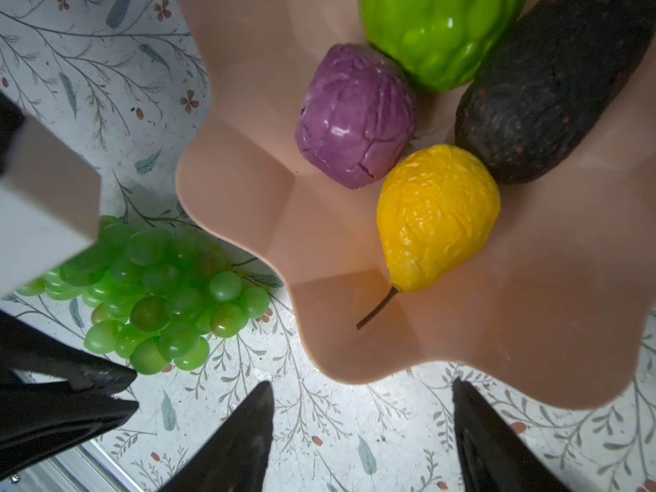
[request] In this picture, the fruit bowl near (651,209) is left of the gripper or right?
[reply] right
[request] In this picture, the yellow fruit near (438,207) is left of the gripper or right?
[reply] right
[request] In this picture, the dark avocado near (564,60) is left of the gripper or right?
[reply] right
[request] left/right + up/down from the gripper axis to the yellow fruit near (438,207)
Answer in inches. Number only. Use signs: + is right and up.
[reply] [1.2, 2.0]
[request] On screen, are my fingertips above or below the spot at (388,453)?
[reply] above
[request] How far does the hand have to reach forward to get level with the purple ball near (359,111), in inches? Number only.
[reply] 2.2
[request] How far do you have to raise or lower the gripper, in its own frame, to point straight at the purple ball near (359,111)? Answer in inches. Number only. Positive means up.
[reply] 3.2
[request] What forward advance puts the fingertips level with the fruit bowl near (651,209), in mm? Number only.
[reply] 47
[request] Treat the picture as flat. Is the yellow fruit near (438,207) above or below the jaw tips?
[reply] above
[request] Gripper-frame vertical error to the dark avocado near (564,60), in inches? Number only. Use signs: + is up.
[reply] 3.8
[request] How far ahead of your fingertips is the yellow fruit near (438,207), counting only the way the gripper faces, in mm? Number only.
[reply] 39
